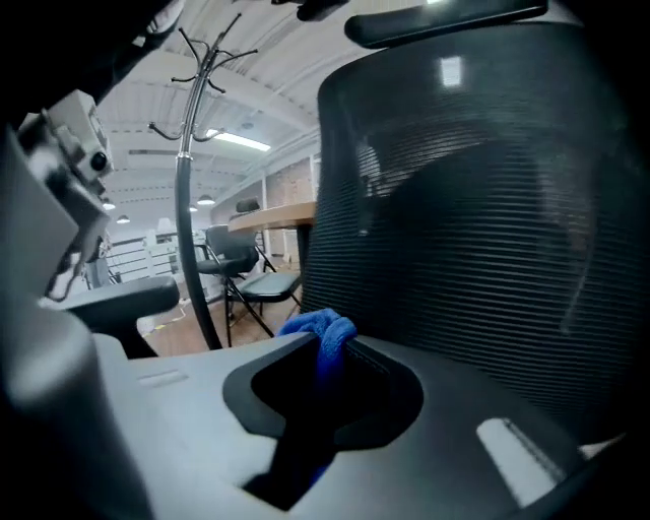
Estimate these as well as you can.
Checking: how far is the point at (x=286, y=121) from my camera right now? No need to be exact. Judging by eye, the point at (x=286, y=121) is 7 ft from the camera.
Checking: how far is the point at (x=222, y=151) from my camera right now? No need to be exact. Judging by eye, the point at (x=222, y=151) is 9 ft from the camera.
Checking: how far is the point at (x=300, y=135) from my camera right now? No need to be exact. Judging by eye, the point at (x=300, y=135) is 8 ft from the camera.
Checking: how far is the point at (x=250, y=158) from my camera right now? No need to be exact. Judging by eye, the point at (x=250, y=158) is 11 ft from the camera.
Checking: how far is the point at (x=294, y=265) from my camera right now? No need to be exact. Judging by eye, the point at (x=294, y=265) is 9 ft from the camera.
